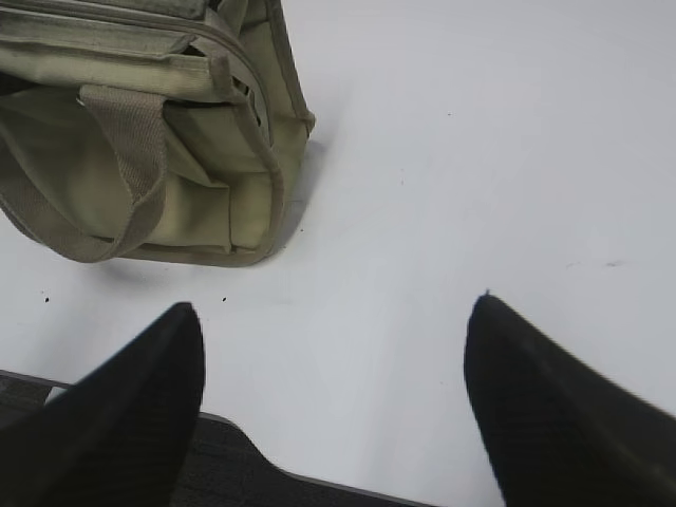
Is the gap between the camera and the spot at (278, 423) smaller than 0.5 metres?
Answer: yes
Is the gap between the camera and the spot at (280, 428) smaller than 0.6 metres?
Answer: yes
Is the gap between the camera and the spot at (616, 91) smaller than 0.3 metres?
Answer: no
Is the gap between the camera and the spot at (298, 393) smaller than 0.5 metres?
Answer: yes
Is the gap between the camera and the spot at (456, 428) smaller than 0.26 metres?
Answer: no
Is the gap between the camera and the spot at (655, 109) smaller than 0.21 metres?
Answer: no
